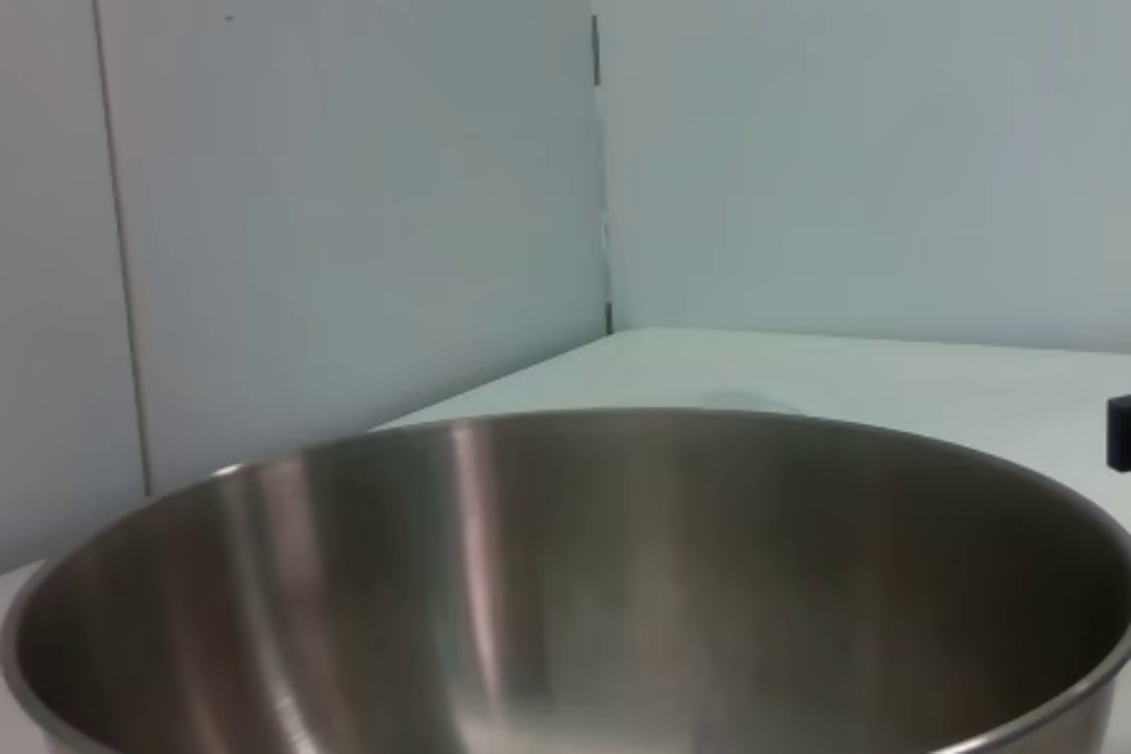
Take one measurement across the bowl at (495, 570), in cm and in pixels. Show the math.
True size ≈ 18.8 cm
Opposite edges: (1, 661), (1127, 661)
Size in the image = 1127 − 1 = 1126 px
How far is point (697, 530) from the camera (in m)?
0.405
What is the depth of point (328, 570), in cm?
38.6
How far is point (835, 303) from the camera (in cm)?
93.5
